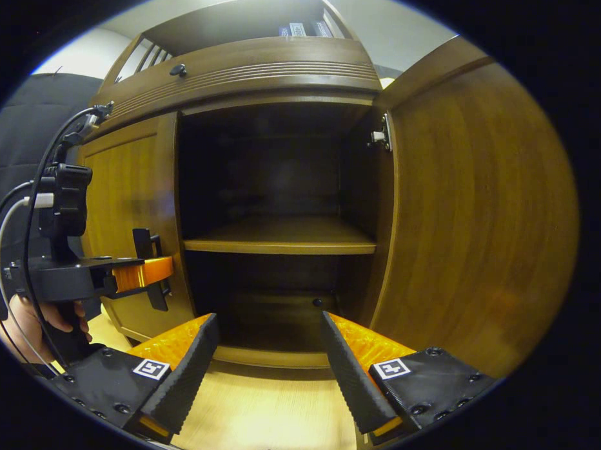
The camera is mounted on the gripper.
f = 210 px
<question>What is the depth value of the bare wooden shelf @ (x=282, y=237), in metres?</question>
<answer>About 0.313 metres</answer>
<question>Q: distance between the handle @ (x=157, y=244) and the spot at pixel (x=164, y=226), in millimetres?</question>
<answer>About 32 millimetres</answer>
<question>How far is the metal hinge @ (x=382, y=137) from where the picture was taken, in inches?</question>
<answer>About 8.8 inches</answer>
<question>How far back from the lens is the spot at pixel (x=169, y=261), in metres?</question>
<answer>About 0.246 metres</answer>
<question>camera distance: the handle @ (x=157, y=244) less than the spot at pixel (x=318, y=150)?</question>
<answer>Yes</answer>
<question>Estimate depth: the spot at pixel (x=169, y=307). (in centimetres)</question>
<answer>About 27.1 centimetres</answer>
